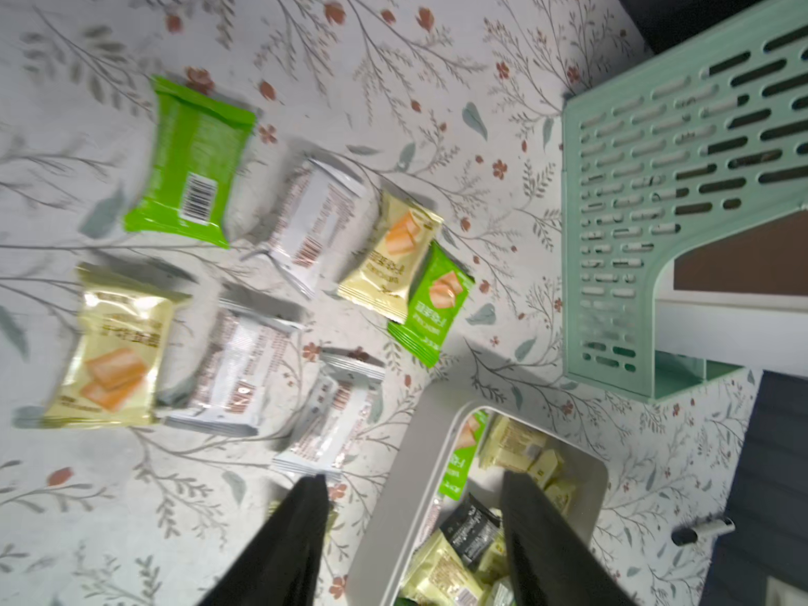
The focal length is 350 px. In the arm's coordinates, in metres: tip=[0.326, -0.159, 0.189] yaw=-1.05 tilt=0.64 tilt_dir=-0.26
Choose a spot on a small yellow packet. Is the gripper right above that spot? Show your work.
Small yellow packet: at (127, 312)
Spot straight below the gripper: (295, 361)
Error right in the image ~ -0.090 m
Error up in the image ~ 0.038 m
Image right, in the arm's axes = (cos(yaw), sin(yaw)) = (cos(-1.05), sin(-1.05)) = (0.498, -0.867)
Image up, in the arm's axes = (-sin(yaw), cos(yaw)) = (0.867, 0.498)
Move = error right * image right + error up * image up = -0.090 * (0.498, -0.867) + 0.038 * (0.867, 0.498) = (-0.012, 0.097) m
Target = tip + move = (0.326, -0.159) + (-0.012, 0.097) = (0.314, -0.062) m
Length of the move = sqrt((-0.012)**2 + 0.097**2) = 0.098 m
Lined up (within 0.02 m)? 0.098 >= 0.02, so no
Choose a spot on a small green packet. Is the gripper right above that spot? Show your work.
Small green packet: at (204, 130)
Spot straight below the gripper: (295, 361)
Error right in the image ~ -0.053 m
Error up in the image ~ 0.137 m
Image right, in the arm's axes = (cos(yaw), sin(yaw)) = (cos(-1.05), sin(-1.05)) = (0.498, -0.867)
Image up, in the arm's axes = (-sin(yaw), cos(yaw)) = (0.867, 0.498)
Move = error right * image right + error up * image up = -0.053 * (0.498, -0.867) + 0.137 * (0.867, 0.498) = (0.092, 0.114) m
Target = tip + move = (0.326, -0.159) + (0.092, 0.114) = (0.418, -0.045) m
Length of the move = sqrt(0.092**2 + 0.114**2) = 0.146 m
Lined up (within 0.02 m)? 0.146 >= 0.02, so no
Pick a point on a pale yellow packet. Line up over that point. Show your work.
Pale yellow packet: at (439, 583)
Spot straight below the gripper: (295, 361)
Error right in the image ~ 0.102 m
Error up in the image ~ -0.169 m
Image right, in the arm's axes = (cos(yaw), sin(yaw)) = (cos(-1.05), sin(-1.05)) = (0.498, -0.867)
Image up, in the arm's axes = (-sin(yaw), cos(yaw)) = (0.867, 0.498)
Move = error right * image right + error up * image up = 0.102 * (0.498, -0.867) + (-0.169) * (0.867, 0.498) = (-0.096, -0.173) m
Target = tip + move = (0.326, -0.159) + (-0.096, -0.173) = (0.230, -0.332) m
Length of the move = sqrt((-0.096)**2 + (-0.173)**2) = 0.198 m
Lined up before the move (within 0.02 m)? 0.198 >= 0.02, so no
